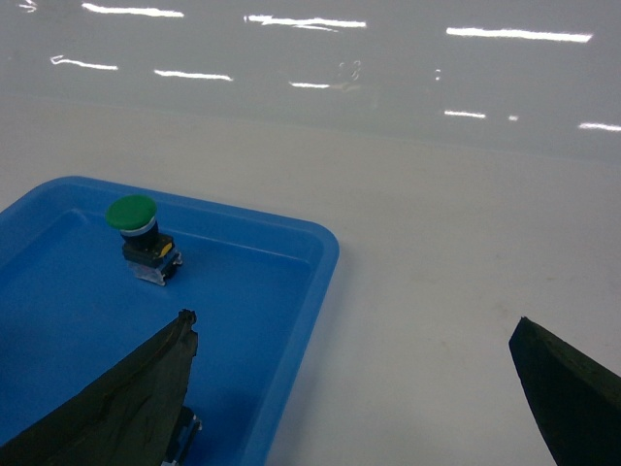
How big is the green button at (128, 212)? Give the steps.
True span ~ 3.8 cm
Opposite edges: (107, 212), (155, 212)
Span in the image = 155 - 107 = 48 px
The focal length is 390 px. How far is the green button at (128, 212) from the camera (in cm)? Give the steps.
Depth = focal length * true span / span in the image = 390 * 3.8 / 48 = 30.9 cm
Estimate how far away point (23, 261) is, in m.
0.37
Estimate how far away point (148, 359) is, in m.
0.08
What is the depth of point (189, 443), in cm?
23.7
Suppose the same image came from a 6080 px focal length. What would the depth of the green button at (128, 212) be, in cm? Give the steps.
Depth = focal length * true span / span in the image = 6080 * 3.8 / 48 = 481.3 cm
